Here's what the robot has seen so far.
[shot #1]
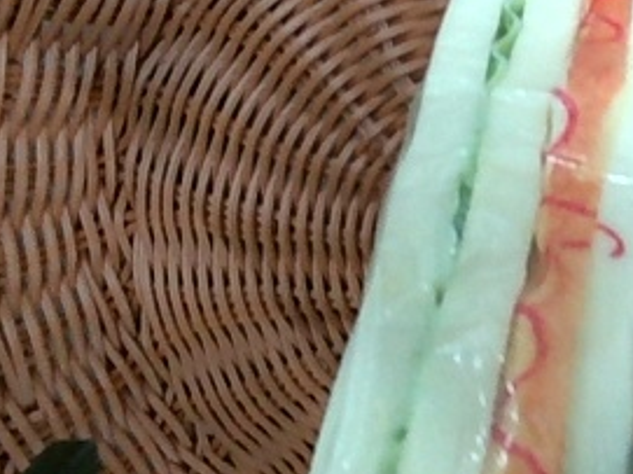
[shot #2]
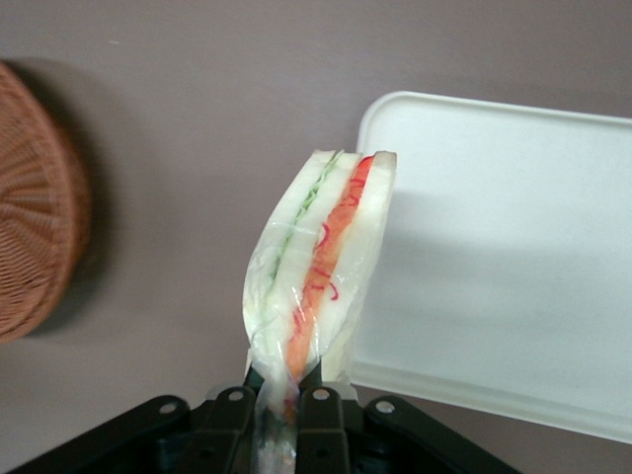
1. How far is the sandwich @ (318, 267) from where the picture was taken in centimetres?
About 15.6 cm from the camera.
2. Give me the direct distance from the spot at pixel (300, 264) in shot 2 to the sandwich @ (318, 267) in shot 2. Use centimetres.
Best guess: 0.8 cm.
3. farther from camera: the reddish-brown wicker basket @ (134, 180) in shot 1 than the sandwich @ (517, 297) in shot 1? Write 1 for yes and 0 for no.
1
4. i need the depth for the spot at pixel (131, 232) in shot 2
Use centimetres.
Looks like 38.2 cm.
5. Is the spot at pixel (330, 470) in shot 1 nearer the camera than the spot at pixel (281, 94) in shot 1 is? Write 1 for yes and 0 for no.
1
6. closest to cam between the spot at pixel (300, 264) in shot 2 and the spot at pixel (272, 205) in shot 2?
The spot at pixel (300, 264) in shot 2 is closer.
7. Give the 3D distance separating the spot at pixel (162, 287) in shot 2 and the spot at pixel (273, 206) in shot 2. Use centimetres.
Roughly 14.5 cm in a straight line.
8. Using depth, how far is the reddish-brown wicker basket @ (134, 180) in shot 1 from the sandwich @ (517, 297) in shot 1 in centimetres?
About 14.7 cm.
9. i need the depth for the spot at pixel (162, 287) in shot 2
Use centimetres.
It's roughly 38.9 cm from the lens.
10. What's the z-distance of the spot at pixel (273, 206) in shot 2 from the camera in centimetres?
The camera is 35.4 cm from the spot at pixel (273, 206) in shot 2.
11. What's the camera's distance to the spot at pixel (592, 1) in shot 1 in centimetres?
17.5 cm from the camera.
